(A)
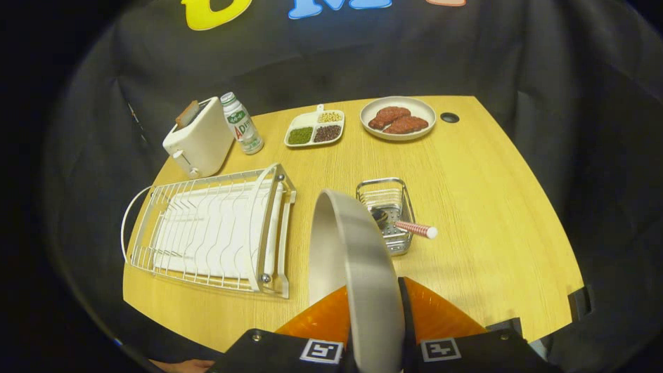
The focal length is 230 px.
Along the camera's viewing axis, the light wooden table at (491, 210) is 34.3 cm out.
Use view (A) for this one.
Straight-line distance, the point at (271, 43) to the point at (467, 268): 90.1 cm.
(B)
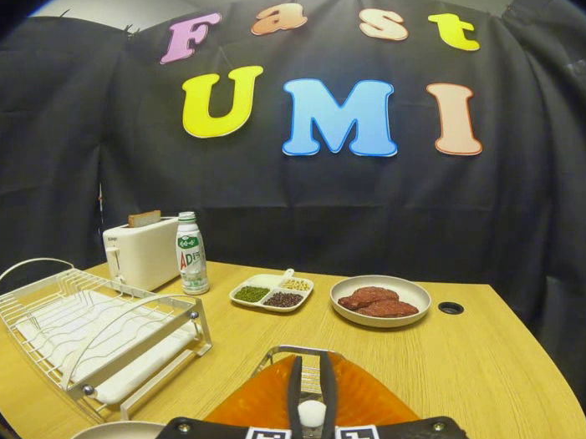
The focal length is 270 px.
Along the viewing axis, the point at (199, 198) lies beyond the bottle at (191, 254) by 33.8 cm.
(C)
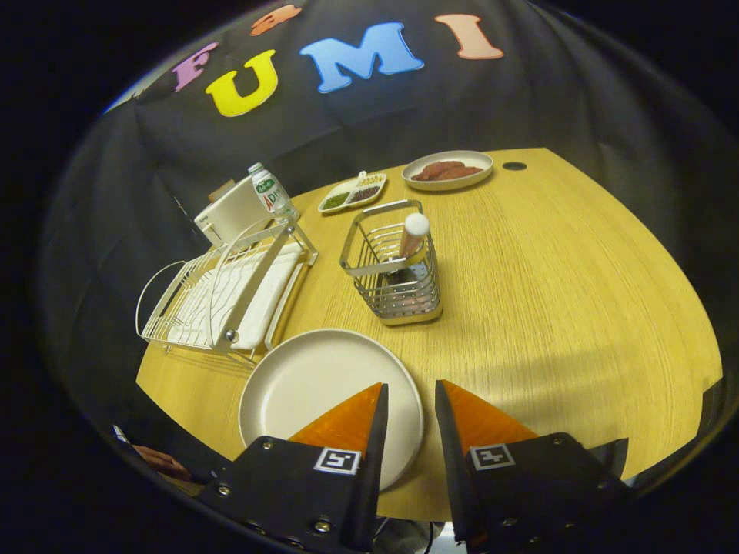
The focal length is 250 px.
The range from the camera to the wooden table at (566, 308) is 18.8 cm.
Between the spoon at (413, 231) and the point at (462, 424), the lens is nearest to the point at (462, 424).
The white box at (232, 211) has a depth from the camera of 53.9 cm.
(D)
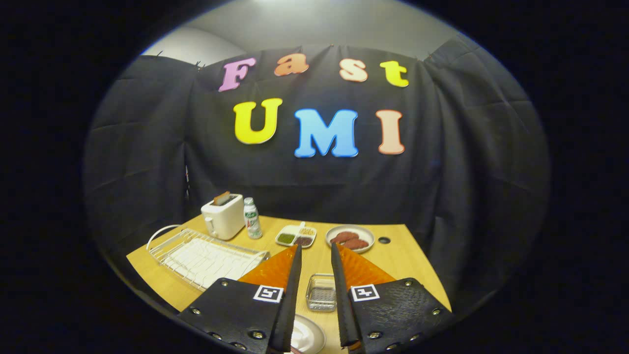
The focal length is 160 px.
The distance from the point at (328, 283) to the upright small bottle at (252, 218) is 40.2 cm.
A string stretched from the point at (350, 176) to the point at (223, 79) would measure 115.3 cm.
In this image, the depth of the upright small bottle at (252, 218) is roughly 59.6 cm.
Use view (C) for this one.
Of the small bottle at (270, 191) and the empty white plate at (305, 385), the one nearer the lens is the empty white plate.
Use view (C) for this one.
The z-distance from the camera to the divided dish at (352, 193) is 57.2 cm.
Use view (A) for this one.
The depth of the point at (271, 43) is 62.8 cm.
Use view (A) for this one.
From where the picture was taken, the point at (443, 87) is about 77.6 cm away.
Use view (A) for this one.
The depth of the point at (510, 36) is 48.8 cm.
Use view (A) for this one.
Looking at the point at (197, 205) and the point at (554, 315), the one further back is the point at (197, 205).
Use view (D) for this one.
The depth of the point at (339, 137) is 84.5 cm.
